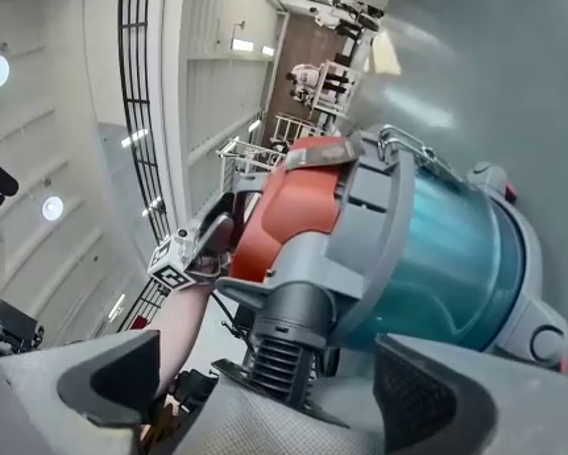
Tell me the distance between the camera and the point at x=120, y=218. Use a full sentence.
Seen from the camera, the point at x=120, y=218 lies at a depth of 4.88 m.
Compute the depth of the point at x=203, y=81 in camera coordinates. Use a full sentence.
Along the camera's viewing axis, the point at x=203, y=81 is 3.19 m out.
5 m: is the point at x=168, y=73 farther than that from the camera?
no
How far into the scene is the point at x=110, y=176, counting from the camera? Use a full sentence.
Seen from the camera, the point at x=110, y=176 lies at a depth of 3.93 m.
Can you tell me which is farther away, the point at x=402, y=243 or the point at x=106, y=172? Use a full sentence.
Of the point at x=402, y=243 and the point at x=106, y=172, the one sitting further away is the point at x=106, y=172.
How far is the point at x=120, y=218 to the point at x=110, y=176? Use a full sentence.
distance from the point at x=120, y=218 to the point at x=110, y=176 is roughly 1.50 m
Report the point-to-point distance between the point at x=203, y=81 and the point at x=106, y=172. Reply in plain English.
Straight-line distance, the point at x=203, y=81 to the point at x=106, y=172: 3.25 m.
